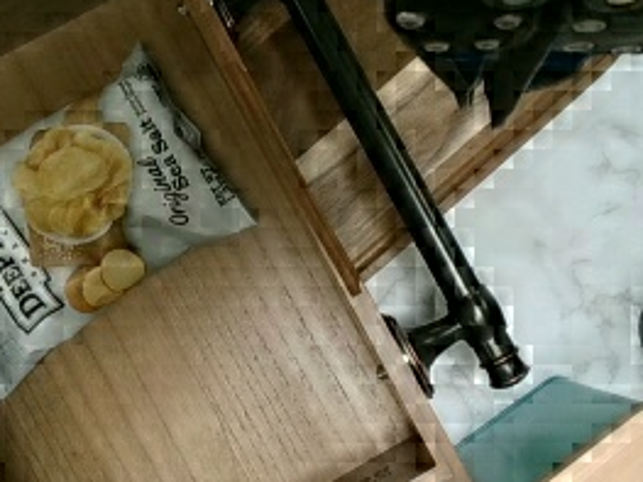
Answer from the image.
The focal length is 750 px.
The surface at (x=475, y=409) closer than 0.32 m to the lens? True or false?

False.

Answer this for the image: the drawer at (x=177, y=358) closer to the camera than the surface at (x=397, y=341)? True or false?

False.

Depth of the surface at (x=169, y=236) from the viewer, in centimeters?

44.7 cm.

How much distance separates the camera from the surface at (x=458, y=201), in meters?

0.507 m.

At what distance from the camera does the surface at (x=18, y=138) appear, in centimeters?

45.1 cm.

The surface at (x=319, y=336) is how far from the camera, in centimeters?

47.3 cm.

